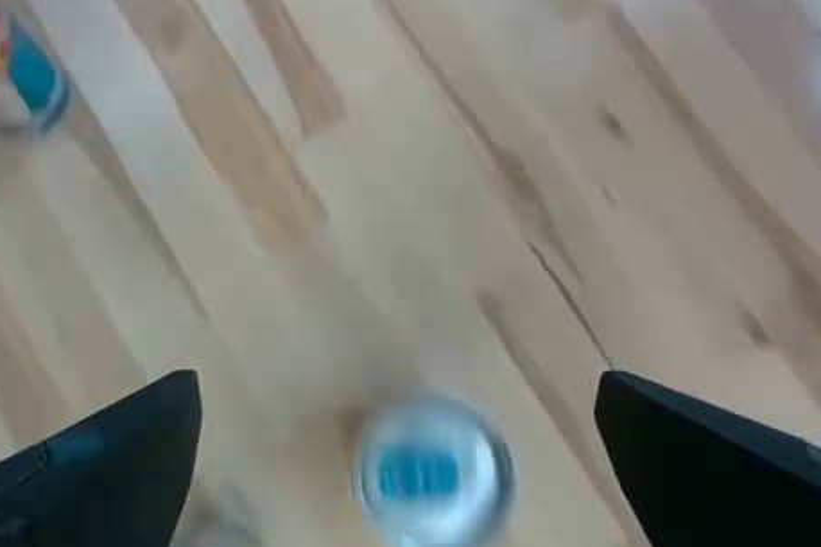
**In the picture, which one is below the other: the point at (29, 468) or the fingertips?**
The point at (29, 468)

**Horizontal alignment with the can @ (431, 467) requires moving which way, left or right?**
Right

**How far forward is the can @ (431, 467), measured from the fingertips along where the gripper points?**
62mm

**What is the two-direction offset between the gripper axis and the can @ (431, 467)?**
Right by 12mm / down by 59mm

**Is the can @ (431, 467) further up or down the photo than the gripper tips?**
Down

